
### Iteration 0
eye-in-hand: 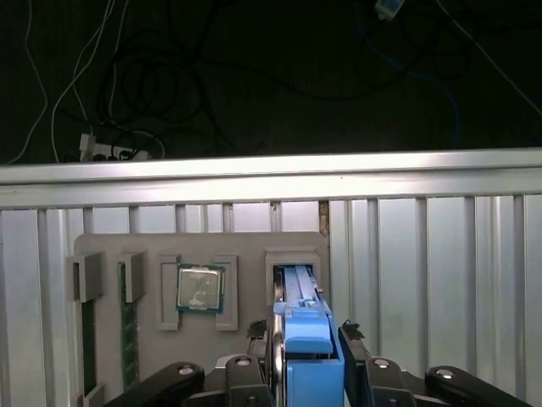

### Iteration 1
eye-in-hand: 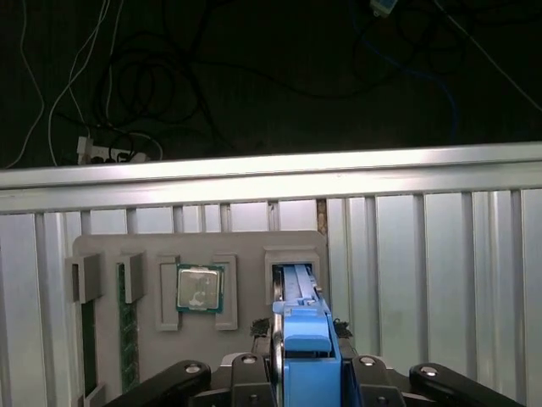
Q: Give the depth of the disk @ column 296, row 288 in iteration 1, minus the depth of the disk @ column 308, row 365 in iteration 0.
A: 0.062 meters

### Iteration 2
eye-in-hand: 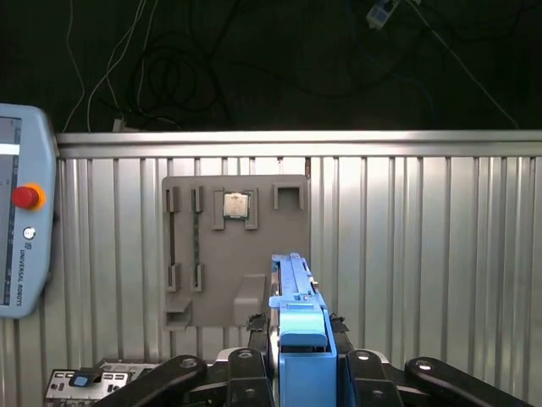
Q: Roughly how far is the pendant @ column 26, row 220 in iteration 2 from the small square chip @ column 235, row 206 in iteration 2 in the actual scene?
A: About 0.288 meters
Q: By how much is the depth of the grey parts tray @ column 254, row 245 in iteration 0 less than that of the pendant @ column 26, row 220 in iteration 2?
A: 0.183 meters
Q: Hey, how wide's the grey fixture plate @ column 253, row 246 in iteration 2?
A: About 0.205 meters
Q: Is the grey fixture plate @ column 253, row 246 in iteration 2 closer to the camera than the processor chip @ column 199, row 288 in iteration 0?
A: Nope
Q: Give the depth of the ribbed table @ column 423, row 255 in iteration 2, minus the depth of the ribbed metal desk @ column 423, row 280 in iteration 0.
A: 0.204 meters
